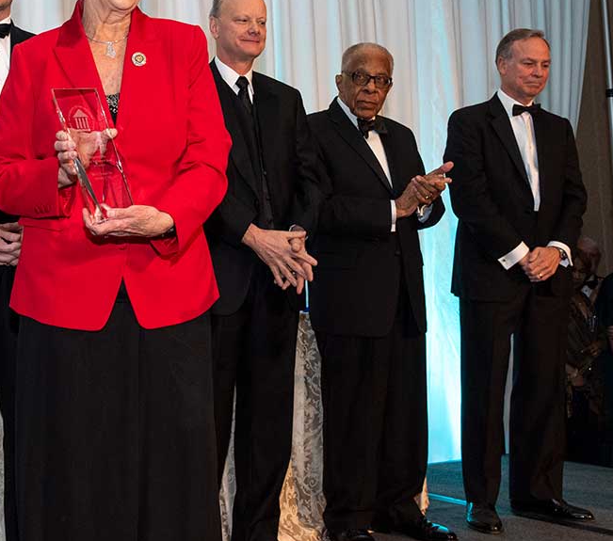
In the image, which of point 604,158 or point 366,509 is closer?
point 366,509

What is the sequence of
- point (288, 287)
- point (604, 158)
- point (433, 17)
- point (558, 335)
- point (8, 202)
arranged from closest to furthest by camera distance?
1. point (8, 202)
2. point (288, 287)
3. point (558, 335)
4. point (433, 17)
5. point (604, 158)

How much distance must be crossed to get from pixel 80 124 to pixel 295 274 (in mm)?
1317

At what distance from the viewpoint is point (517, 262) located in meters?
3.79

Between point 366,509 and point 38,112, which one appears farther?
point 366,509

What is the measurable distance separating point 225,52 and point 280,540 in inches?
64.7

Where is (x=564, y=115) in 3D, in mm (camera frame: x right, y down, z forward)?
(1498, -902, 6080)

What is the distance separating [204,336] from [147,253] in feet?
0.69

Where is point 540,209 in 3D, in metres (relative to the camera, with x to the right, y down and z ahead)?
(0.88, -0.23, 3.93)

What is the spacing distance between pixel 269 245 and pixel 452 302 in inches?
109

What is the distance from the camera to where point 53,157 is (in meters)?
2.02

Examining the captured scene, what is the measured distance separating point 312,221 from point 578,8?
3600 millimetres

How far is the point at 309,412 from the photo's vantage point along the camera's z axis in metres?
3.72

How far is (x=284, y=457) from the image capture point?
333cm

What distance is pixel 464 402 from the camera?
3879 mm

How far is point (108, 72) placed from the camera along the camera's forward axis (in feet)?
6.92

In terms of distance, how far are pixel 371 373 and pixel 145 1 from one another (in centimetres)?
220

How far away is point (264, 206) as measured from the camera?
3.23 metres

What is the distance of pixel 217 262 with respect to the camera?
3.14 meters

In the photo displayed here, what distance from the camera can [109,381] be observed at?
2.04 meters

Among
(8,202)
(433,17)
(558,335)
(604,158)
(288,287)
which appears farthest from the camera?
(604,158)

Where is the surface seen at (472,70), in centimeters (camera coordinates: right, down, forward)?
(92, -112, 583)

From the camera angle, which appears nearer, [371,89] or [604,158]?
[371,89]
